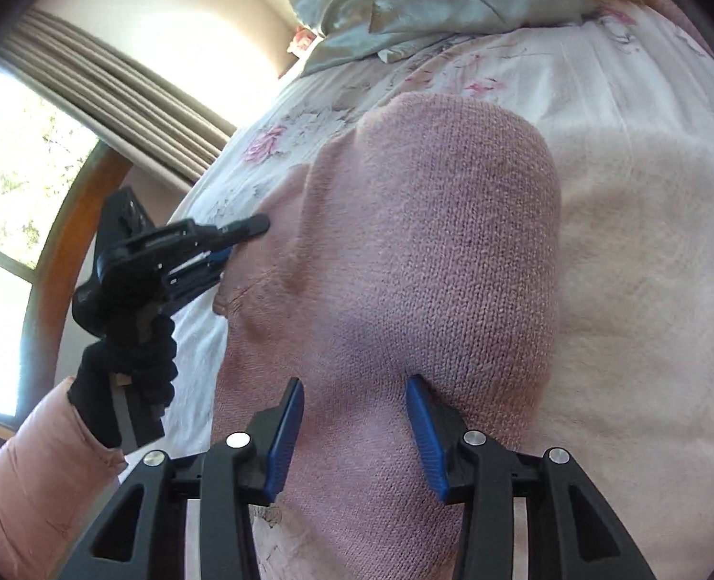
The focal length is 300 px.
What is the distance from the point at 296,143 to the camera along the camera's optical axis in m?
0.414

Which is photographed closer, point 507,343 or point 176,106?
point 507,343

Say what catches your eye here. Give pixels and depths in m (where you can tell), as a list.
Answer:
- window (21, 174)
- pink knitted garment (427, 222): 0.117 m

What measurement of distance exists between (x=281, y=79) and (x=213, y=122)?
46.7cm

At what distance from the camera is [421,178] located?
121 millimetres

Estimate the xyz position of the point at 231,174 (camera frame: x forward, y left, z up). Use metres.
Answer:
(0.455, 0.219, 0.205)

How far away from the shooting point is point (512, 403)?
95 millimetres

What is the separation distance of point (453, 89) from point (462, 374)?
32.2cm

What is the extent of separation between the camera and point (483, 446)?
0.067m

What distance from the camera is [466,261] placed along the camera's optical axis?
10.4cm

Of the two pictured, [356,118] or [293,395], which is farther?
[356,118]

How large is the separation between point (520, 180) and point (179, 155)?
1.176 m

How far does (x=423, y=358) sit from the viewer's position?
0.110 metres

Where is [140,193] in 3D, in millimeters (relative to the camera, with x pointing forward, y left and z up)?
(887, 852, 399)

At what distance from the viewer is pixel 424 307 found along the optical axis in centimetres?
11.1

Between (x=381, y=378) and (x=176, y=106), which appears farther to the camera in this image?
(x=176, y=106)

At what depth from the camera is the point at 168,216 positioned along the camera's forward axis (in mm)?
1009

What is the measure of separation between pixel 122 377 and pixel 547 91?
44.3 centimetres
